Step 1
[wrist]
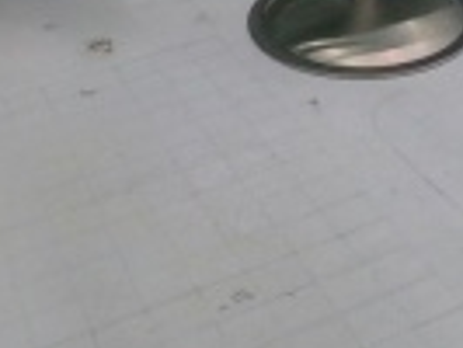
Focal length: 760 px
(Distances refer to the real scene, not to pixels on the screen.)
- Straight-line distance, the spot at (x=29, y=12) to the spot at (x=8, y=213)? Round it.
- Straight line: 22 cm.
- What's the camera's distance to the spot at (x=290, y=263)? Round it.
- About 34 cm from the camera.
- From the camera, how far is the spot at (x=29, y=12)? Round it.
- About 55 cm.
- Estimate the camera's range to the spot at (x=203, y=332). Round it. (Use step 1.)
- Roughly 31 cm.
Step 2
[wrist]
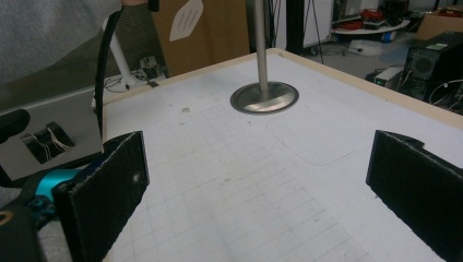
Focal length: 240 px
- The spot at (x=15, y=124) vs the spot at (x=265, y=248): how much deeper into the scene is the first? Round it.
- About 20 cm.
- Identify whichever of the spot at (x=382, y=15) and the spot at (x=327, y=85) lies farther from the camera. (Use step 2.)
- the spot at (x=382, y=15)
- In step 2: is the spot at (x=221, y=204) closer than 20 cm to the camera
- no
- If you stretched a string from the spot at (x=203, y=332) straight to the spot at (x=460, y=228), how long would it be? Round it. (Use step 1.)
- approx 13 cm
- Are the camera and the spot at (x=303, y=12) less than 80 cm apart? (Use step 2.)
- no
